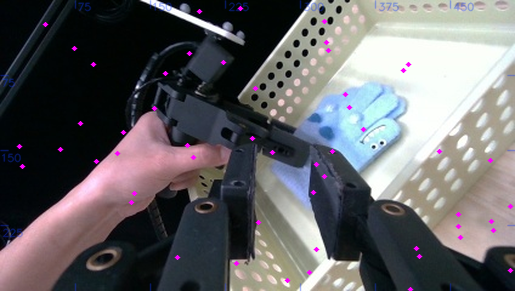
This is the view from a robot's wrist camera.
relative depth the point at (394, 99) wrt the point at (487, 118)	3.6 inches.
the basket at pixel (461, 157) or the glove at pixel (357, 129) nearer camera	The basket.
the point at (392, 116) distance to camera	9.2 inches.
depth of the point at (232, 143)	7.7 inches.
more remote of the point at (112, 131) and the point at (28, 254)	The point at (112, 131).
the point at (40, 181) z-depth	33.5 inches.
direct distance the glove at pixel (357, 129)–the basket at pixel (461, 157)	3.8 inches.
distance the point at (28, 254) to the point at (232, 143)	7.7 inches.
